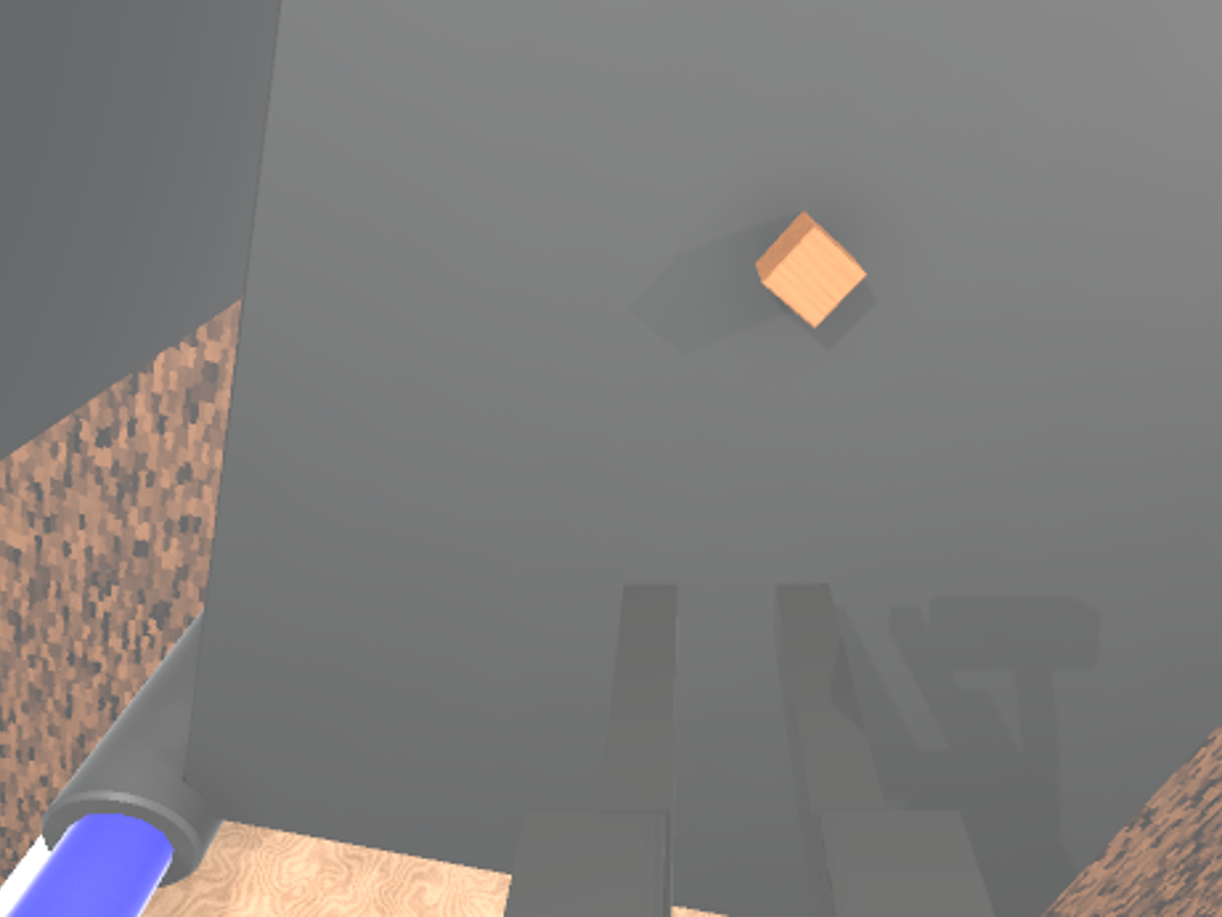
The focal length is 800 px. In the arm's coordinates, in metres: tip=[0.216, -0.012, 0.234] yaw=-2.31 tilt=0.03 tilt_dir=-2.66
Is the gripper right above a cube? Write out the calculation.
Cube: at (809, 271)
Going straight down, the gripper lands at: (695, 314)
Gap right in the image ≈ 0.044 m
Gap up in the image ≈ 0.028 m
Image right, in the arm's axes = (cos(yaw), sin(yaw)) = (cos(-2.31), sin(-2.31)) = (-0.674, -0.739)
Image up, in the arm's axes = (-sin(yaw), cos(yaw)) = (0.739, -0.674)
Move = gap right × image right + gap up × image up = 0.044 × (-0.674, -0.739) + 0.028 × (0.739, -0.674) = (-0.009, -0.051) m
Goal = tip + move = (0.216, -0.012) + (-0.009, -0.051) = (0.207, -0.063) m
Length of the move = √((-0.009)² + (-0.051)²) = 0.052 m
Lined up (within 0.02 m)? 0.052 ≥ 0.02, so no
